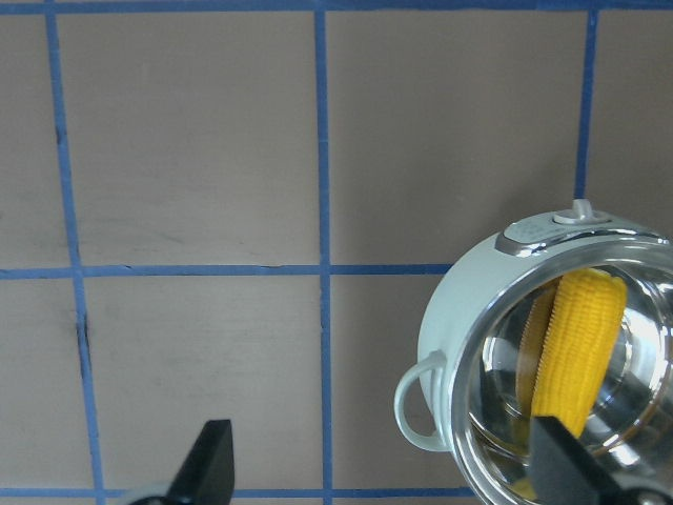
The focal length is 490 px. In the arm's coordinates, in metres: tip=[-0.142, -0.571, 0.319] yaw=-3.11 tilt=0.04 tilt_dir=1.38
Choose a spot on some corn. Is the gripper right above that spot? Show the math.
Corn: at (590, 302)
Spot straight below the gripper: (355, 265)
Offset right in the picture ≈ 0.181 m
Offset up in the picture ≈ -0.014 m
Picture right, in the arm's axes = (cos(yaw), sin(yaw)) = (cos(-3.11), sin(-3.11)) = (-1.000, -0.032)
Picture up, in the arm's axes = (-sin(yaw), cos(yaw)) = (0.032, -1.000)
Move = offset right × picture right + offset up × picture up = 0.181 × (-1.000, -0.032) + (-0.014) × (0.032, -1.000) = (-0.181, 0.008) m
Target = tip + move = (-0.142, -0.571) + (-0.181, 0.008) = (-0.323, -0.563) m
Distance to move = √((-0.181)² + 0.008²) = 0.181 m
Lined up (within 0.02 m)? 0.181 ≥ 0.02, so no
